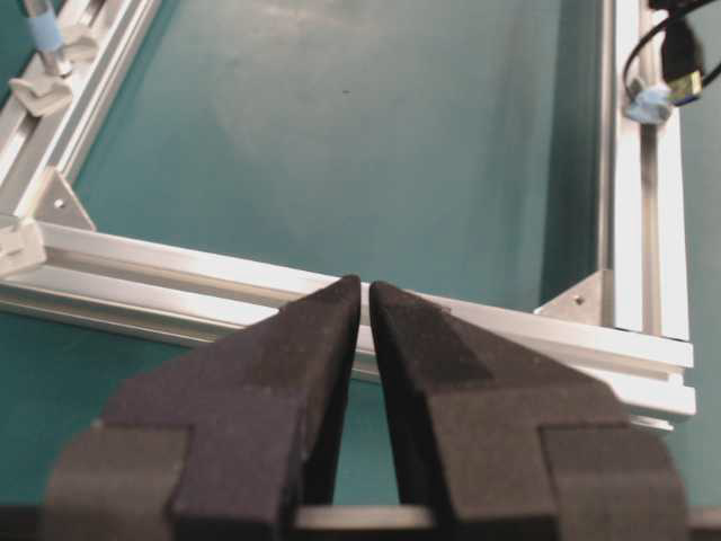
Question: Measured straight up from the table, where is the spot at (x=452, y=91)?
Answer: It's 0 millimetres up.

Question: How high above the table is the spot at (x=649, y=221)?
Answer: Its height is 25 millimetres.

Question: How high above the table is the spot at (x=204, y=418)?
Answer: Its height is 210 millimetres.

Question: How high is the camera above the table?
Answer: It's 273 millimetres up.

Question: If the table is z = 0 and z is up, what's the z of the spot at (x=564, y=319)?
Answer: It's 24 millimetres up.

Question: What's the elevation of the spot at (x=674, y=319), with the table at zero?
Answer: It's 29 millimetres up.

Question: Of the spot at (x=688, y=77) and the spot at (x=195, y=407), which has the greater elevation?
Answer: It's the spot at (x=195, y=407).

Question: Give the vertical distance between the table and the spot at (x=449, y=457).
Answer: It's 214 millimetres up.

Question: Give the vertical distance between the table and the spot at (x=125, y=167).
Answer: Its height is 0 millimetres.

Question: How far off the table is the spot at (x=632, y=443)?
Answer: Its height is 215 millimetres.

